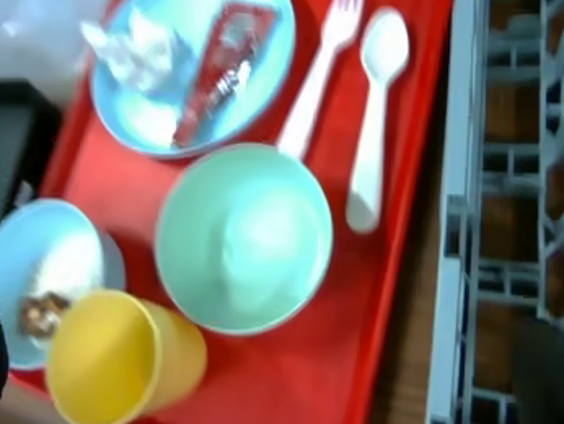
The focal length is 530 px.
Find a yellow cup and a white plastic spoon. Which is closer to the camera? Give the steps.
Yellow cup: at (126, 351), depth ≈ 33.7 cm
White plastic spoon: at (383, 48), depth ≈ 38.3 cm
Depths: 33.7 < 38.3
Closer: yellow cup
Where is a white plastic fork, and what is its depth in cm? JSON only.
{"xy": [339, 28], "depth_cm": 40.5}
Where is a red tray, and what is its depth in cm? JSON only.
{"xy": [289, 379], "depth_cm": 34.1}
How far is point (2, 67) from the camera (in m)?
0.47
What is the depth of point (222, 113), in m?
0.42
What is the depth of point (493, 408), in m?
0.28
